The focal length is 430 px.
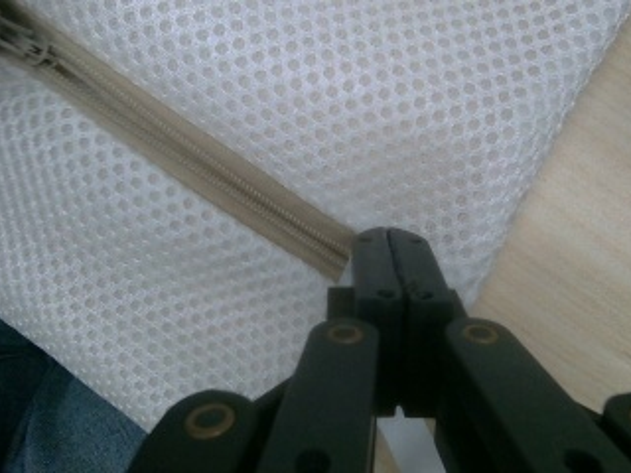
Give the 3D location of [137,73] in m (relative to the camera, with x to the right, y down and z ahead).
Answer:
(-0.040, -0.037, 0.100)

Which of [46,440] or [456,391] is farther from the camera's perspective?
[46,440]

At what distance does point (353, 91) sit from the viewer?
0.348 feet

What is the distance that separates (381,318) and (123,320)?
0.065m

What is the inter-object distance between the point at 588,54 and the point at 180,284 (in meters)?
0.113

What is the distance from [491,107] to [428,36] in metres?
0.024

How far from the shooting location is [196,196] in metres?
0.098

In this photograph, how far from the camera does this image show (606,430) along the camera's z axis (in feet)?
0.164

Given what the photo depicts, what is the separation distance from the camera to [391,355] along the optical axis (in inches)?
2.74

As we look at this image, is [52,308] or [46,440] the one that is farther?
[46,440]

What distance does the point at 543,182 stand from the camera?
106mm

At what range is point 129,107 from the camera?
0.100 m

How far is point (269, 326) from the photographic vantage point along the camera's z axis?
9.7 cm

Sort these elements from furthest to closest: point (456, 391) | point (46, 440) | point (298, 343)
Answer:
point (46, 440), point (298, 343), point (456, 391)

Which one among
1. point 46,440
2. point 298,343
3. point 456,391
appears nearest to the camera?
point 456,391

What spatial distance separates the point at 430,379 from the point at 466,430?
0.039 feet

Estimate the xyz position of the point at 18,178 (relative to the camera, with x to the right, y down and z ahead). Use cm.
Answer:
(-6.9, -1.4, 10.5)

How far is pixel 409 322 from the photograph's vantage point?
68 millimetres

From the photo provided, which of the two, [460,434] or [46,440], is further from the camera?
[46,440]

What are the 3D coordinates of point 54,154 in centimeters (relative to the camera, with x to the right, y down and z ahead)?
(-6.0, -1.9, 10.2)

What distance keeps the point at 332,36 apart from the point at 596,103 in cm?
6.9

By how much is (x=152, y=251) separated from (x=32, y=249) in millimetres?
31

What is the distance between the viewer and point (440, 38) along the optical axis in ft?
0.344
